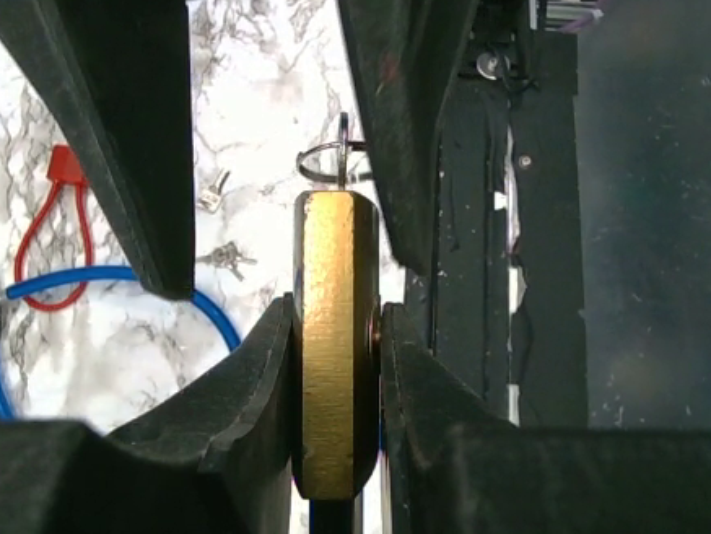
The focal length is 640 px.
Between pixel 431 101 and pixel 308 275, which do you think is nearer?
pixel 308 275

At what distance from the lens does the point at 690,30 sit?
59.2 centimetres

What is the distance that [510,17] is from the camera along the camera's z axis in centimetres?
58.2

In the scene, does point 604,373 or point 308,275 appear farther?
point 604,373

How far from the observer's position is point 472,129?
56.6cm

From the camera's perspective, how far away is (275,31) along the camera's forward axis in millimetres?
589

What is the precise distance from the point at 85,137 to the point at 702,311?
537 mm

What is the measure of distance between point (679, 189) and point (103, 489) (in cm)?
60.4

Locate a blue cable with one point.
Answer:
[93,274]

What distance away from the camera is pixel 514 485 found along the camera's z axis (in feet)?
0.11

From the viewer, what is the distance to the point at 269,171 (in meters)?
0.56

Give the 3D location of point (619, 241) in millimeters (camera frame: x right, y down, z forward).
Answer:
(226, -22, 540)

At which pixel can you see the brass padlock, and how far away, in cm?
[337,342], 10.4 cm

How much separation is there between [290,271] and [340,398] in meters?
0.45

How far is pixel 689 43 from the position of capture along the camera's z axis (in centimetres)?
58.8

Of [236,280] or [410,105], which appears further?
[236,280]

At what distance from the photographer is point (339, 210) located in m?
0.11

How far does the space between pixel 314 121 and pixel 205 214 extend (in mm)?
127

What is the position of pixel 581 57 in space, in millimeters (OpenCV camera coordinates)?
(213, -196, 584)
